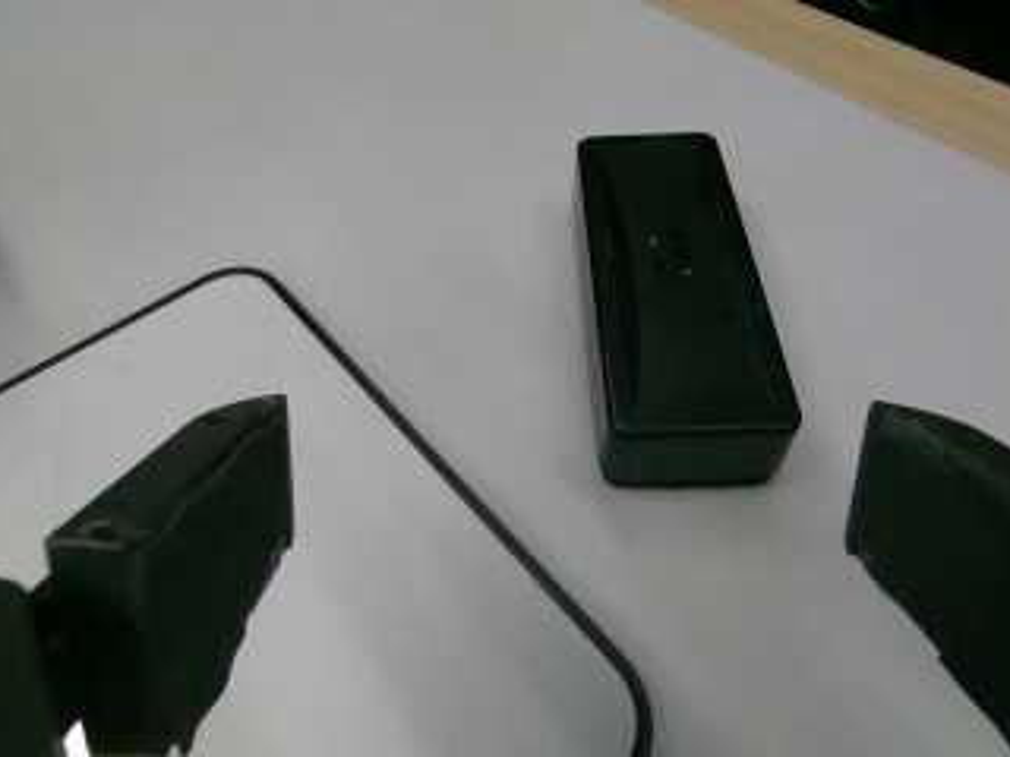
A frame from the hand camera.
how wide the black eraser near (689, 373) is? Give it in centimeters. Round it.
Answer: 5
